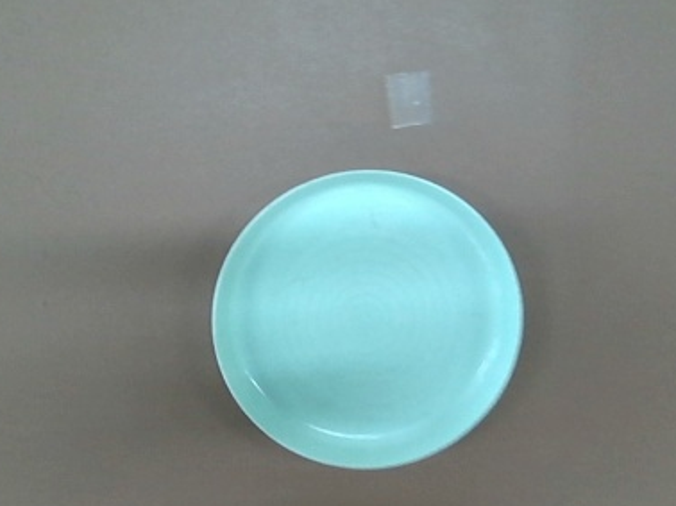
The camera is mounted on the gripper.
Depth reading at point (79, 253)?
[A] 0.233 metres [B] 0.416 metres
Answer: B
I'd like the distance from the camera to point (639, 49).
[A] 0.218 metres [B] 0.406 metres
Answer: B
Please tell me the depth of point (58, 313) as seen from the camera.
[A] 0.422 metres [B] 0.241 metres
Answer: A
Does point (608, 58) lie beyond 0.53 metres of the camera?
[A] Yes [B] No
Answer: B
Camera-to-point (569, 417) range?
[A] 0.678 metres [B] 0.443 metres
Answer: B
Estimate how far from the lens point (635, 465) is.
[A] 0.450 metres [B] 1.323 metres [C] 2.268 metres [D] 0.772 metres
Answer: A
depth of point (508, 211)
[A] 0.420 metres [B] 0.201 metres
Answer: A
